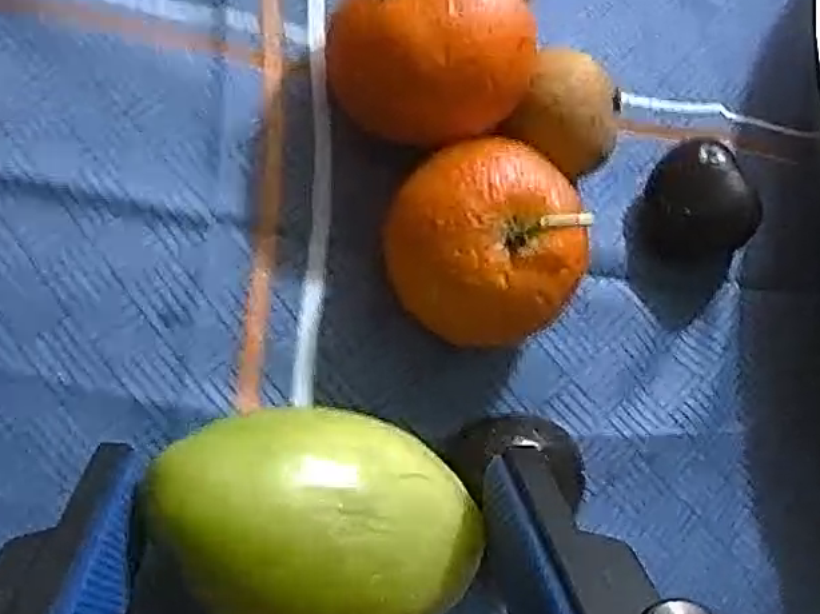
Input: Which way could the green fruit at 318,533 slide in the image and risk hitting the orange at 489,231, left or right?
Output: Right.
Input: If your gaze crosses the photo side to side and lands on the green fruit at 318,533 earlier than the orange at 489,231, which edge is it heading toward, left or right?
Output: Right.
